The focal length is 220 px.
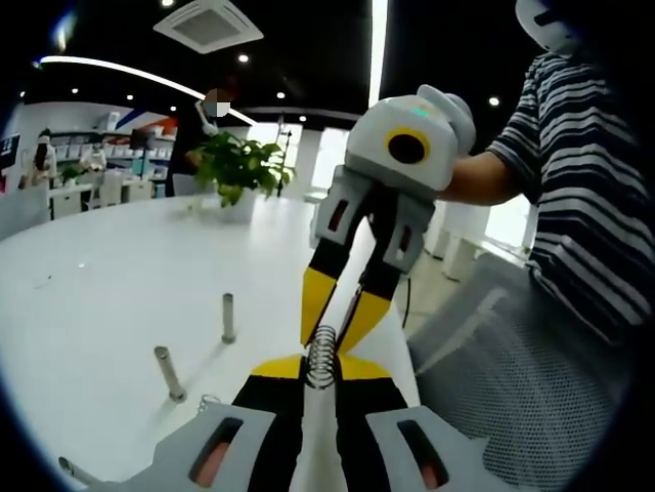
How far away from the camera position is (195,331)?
0.207m

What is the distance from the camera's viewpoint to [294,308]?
30.7 centimetres

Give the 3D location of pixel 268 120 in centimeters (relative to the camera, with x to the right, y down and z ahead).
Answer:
(-136.8, -327.8, 446.9)

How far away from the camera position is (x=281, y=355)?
0.212m

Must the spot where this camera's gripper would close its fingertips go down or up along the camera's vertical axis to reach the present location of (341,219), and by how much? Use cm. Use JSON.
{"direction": "up", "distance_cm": 8.2}

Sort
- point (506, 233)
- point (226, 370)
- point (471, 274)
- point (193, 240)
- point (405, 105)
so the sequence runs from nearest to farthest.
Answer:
1. point (405, 105)
2. point (226, 370)
3. point (471, 274)
4. point (193, 240)
5. point (506, 233)

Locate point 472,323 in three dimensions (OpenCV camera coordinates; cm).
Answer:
(17.9, 8.4, 20.9)

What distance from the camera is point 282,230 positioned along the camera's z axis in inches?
29.48

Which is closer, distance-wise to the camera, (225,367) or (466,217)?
(225,367)

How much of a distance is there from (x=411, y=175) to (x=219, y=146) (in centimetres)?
74.1

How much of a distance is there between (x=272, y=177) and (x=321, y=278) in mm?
676

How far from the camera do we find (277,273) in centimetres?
40.8

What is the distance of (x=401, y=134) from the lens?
106mm

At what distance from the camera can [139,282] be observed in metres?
0.251

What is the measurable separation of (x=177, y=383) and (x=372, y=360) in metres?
0.204

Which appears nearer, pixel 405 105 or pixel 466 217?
pixel 405 105

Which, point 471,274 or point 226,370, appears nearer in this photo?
point 226,370

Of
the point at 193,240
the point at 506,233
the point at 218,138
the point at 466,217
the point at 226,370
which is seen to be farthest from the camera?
the point at 466,217

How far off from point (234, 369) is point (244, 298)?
134 mm

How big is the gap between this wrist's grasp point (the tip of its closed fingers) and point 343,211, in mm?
95

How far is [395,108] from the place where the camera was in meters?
0.098

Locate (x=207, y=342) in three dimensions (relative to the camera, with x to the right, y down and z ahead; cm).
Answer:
(-12.7, 9.6, 19.7)

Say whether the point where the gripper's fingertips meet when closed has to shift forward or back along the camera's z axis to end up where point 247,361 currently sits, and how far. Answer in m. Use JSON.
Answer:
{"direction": "forward", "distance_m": 0.075}

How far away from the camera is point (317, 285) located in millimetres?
131

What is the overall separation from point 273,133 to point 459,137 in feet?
17.915

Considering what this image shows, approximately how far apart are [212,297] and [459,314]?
0.337 metres

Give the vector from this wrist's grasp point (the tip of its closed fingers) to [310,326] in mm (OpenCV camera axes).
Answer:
(-12, -15, 11)
